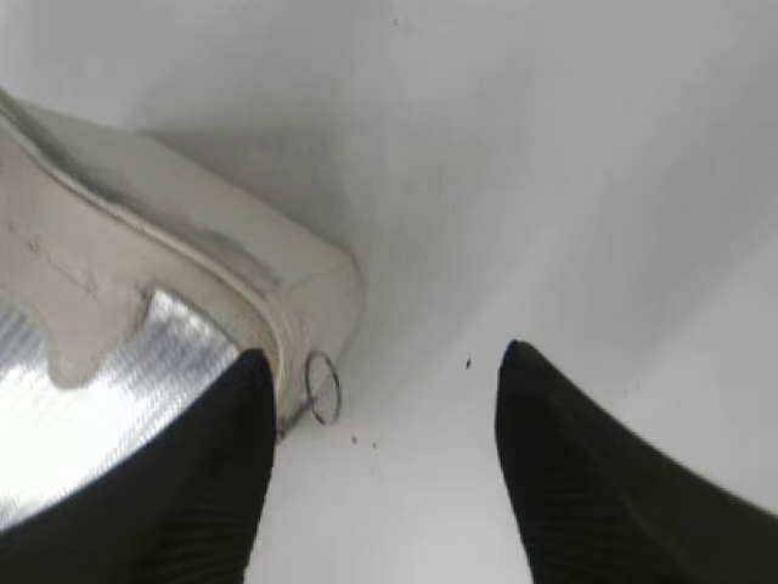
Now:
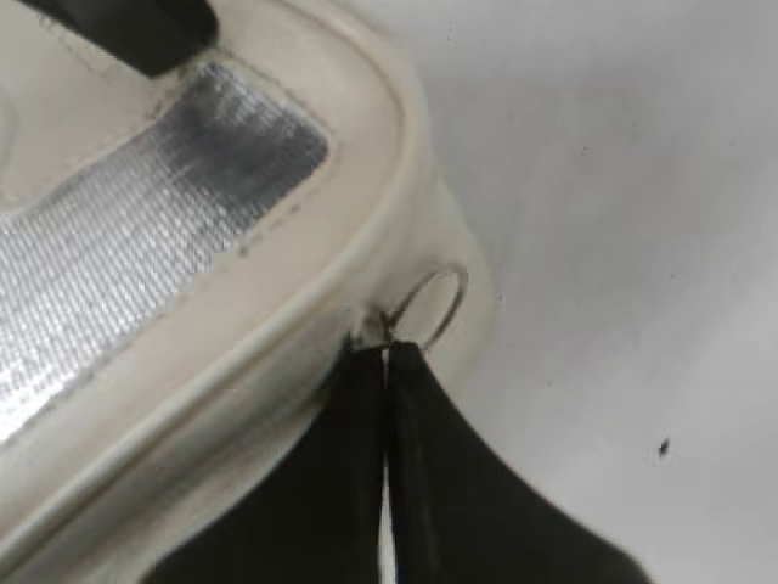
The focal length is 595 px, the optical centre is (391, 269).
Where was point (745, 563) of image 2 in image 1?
hidden
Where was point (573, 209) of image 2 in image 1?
[433, 254]
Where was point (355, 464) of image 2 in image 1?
on the gripper
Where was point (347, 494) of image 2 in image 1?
on the gripper
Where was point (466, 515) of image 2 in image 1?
on the gripper
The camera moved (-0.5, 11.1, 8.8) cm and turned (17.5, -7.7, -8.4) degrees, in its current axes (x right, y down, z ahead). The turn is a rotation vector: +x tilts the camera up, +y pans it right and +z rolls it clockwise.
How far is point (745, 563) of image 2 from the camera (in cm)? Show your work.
Match in image 1: hidden, so can't triangulate
Depth ≈ 16.5 cm
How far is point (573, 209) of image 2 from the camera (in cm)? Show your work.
Match in image 1: (433, 254)
Lens distortion: small
Corrected for the turn = (433, 254) rotated by (-17.5, 7.7, 8.4) degrees = (506, 454)
Parallax in y = 454 - 209 = 245 px
Pixels from centre = 454 - 269 = 185 px
Depth = (focal length × move down - pixels from centre × move ahead) / parallax = (595 × 11.1 - 185 × 8.8) / 245 = (6604.5 - 1628) / 245 = 4976.5 / 245 = 20.3 cm
